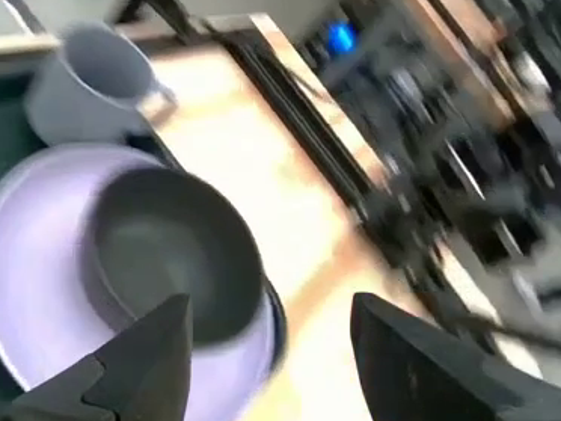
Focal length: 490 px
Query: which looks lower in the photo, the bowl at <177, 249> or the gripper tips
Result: the gripper tips
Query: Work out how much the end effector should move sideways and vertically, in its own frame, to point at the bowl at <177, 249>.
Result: left: 5.9 cm and down: 10.2 cm
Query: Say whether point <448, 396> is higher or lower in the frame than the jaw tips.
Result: lower
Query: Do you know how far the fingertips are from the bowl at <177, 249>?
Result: ~31.5 cm
